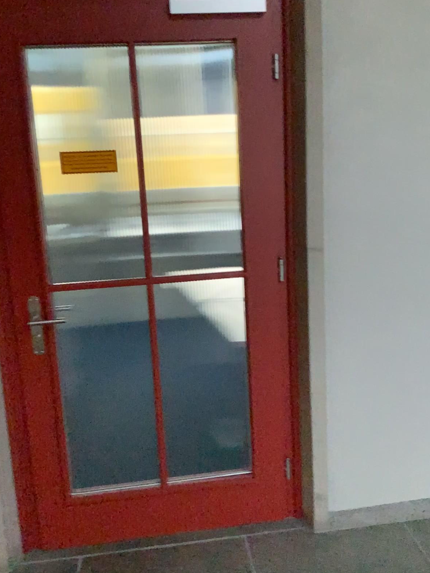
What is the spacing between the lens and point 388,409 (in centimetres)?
244

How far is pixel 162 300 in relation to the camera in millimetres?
2267

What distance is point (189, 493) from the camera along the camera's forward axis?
247cm

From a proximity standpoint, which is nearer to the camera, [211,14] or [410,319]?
[211,14]

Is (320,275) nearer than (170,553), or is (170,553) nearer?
(320,275)

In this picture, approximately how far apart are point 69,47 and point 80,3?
0.16 m

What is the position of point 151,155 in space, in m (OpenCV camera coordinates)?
(-0.24, -0.49, 2.15)

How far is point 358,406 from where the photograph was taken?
7.95 ft

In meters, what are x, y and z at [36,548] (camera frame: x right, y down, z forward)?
(-0.73, 1.07, 2.45)

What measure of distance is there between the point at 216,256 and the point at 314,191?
1.48 feet

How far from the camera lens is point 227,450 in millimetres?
2449

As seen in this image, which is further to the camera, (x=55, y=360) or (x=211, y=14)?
(x=55, y=360)

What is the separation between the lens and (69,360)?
7.47 ft

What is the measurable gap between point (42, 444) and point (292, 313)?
113 cm

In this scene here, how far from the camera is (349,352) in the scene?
2.37 m

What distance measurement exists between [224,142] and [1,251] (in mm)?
929

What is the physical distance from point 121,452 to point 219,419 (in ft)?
1.39

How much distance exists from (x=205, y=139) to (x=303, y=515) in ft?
5.29

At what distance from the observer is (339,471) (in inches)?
97.8

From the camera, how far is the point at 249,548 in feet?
7.86

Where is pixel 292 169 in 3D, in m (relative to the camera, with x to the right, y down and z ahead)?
(0.29, -0.44, 2.16)
